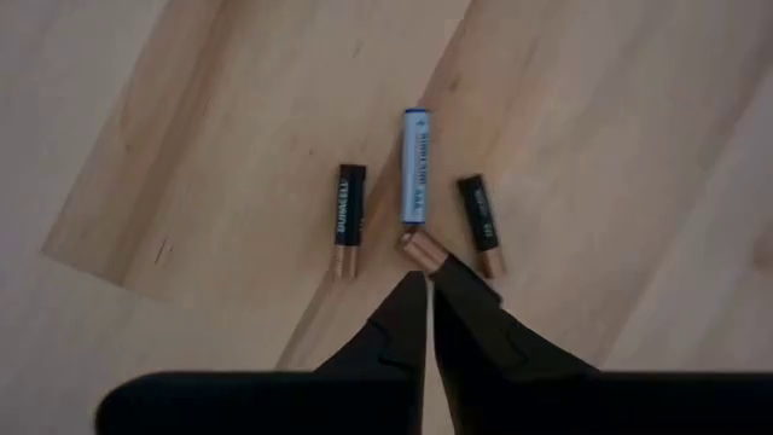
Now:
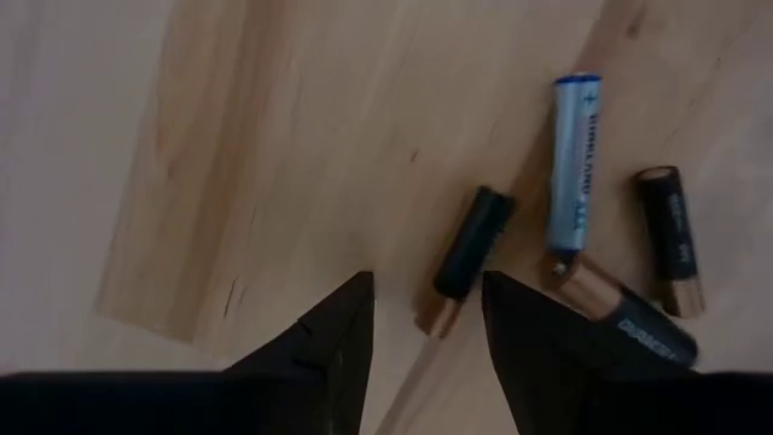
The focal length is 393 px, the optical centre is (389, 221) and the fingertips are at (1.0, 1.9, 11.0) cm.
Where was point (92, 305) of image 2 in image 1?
[39, 248]
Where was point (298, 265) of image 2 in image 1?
[220, 226]
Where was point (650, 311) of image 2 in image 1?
[472, 275]
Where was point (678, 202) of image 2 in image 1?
[481, 195]
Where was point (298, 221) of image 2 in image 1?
[223, 192]
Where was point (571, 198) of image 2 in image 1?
[412, 187]
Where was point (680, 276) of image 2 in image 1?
[488, 247]
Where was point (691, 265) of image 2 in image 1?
[494, 239]
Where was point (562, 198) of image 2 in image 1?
[407, 187]
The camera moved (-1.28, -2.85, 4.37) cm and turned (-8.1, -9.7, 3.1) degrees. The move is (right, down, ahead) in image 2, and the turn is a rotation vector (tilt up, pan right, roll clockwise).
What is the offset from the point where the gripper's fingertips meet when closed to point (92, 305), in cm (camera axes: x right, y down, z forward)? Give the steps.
In image 1: (39, 248)
Lens distortion: small
With the camera's turn undone = (39, 248) rotated by (8.1, 9.7, -3.1) degrees = (144, 207)
Parallax in y = 207 − 305 = -98 px
Pixels from centre = 207 − 221 = -14 px
Depth = (focal length × move down − pixels from centre × move ahead) ÷ parallax = (393 × (-2.85) − (-14) × 4.37) ÷ (-98) = (-1120.05 − (-61.18)) ÷ (-98) = -1058.87 ÷ (-98) = 10.8 cm
Right of the camera = (x − centre x) × depth ÷ focal length = (92 − 389) × 10.8 ÷ 393 = -8.2 cm
Down from the camera = (y − centre y) × depth ÷ focal length = (305 − 221) × 10.8 ÷ 393 = 2.3 cm
Offset = (right, down, depth) − fingertips = (-8.2, 2.3, 10.8) − (1.0, 1.9, 11.0) = (-9.2, 0.4, -0.2) cm
Between the fingers? no
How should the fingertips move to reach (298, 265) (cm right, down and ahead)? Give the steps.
In image 1: (220, 226)
Lens distortion: small
With the camera's turn undone = (220, 226) rotated by (8.1, 9.7, -3.1) degrees = (292, 178)
Parallax in y = 178 − 265 = -87 px
Pixels from centre = 178 − 221 = -43 px
Depth = (focal length × move down − pixels from centre × move ahead) ÷ parallax = (393 × (-2.85) − (-43) × 4.37) ÷ (-87) = (-1120.05 − (-187.91)) ÷ (-87) = -932.14 ÷ (-87) = 10.7 cm
Right of the camera = (x − centre x) × depth ÷ focal length = (298 − 389) × 10.7 ÷ 393 = -2.5 cm
Down from the camera = (y − centre y) × depth ÷ focal length = (265 − 221) × 10.7 ÷ 393 = 1.2 cm
Offset = (right, down, depth) − fingertips = (-2.5, 1.2, 10.7) − (1.0, 1.9, 11.0) = (-3.5, -0.7, -0.3) cm
Between the fingers? maybe
